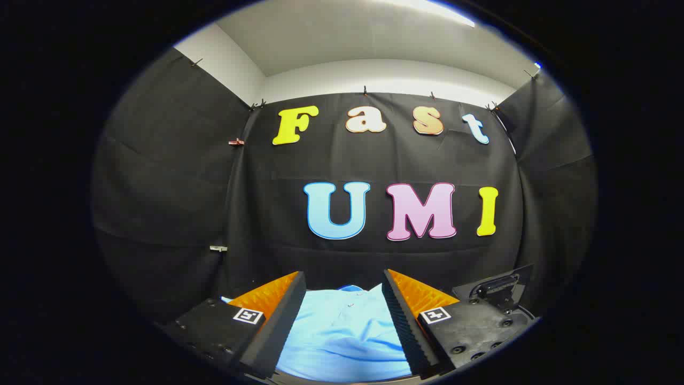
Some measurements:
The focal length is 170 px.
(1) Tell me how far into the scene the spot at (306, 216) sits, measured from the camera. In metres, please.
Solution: 0.867 m.
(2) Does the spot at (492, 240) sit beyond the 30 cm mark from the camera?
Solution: Yes.
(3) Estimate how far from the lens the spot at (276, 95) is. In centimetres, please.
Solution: 123.9 cm.
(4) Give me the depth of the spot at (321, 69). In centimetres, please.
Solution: 126.4 cm.
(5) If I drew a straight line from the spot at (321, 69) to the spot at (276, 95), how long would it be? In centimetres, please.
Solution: 56.6 cm.
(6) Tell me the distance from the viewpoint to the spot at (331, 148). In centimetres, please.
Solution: 94.8 cm.
